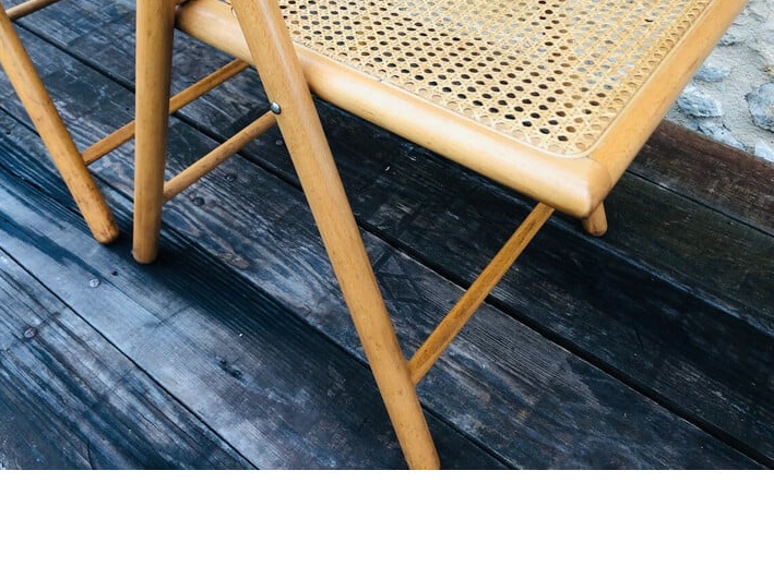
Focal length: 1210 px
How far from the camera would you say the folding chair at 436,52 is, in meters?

Approximately 1.144 m

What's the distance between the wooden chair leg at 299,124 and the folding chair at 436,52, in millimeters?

Approximately 153 mm

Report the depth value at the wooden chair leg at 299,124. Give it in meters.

Approximately 1.096 m

